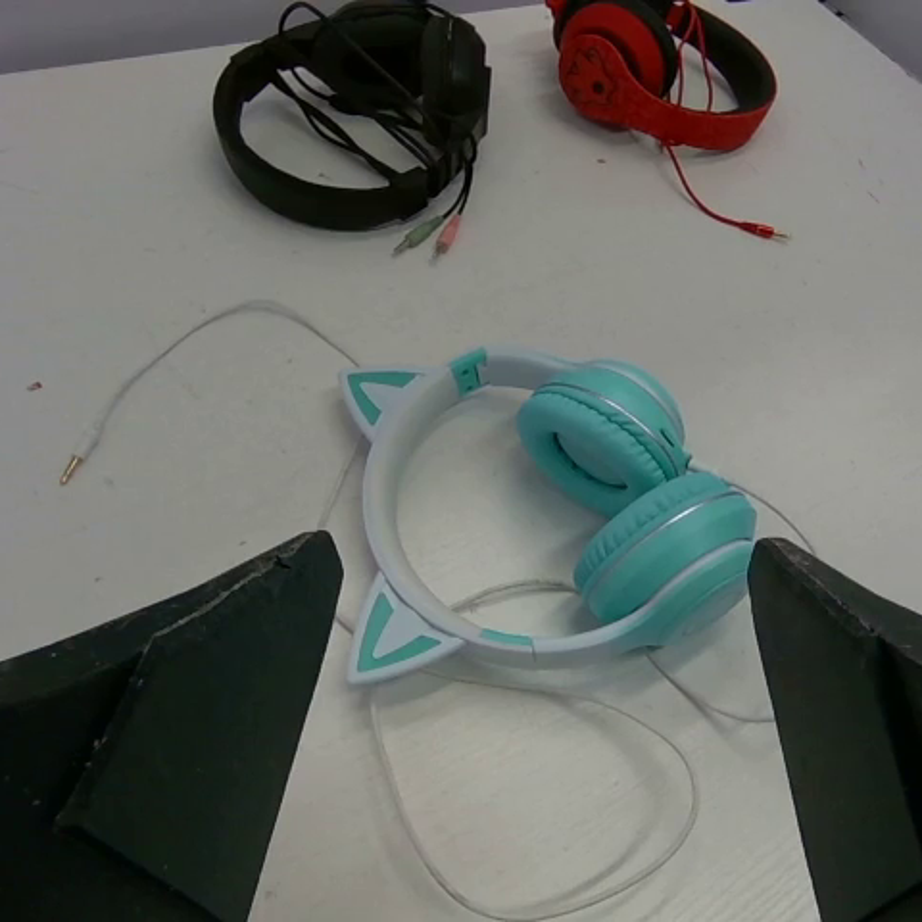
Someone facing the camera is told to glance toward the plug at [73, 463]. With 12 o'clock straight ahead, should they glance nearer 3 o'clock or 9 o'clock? 3 o'clock
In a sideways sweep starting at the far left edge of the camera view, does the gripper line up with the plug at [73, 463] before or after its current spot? before
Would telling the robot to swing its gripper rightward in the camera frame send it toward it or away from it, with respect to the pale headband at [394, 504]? away from it
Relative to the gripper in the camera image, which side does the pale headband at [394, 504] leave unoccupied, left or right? right
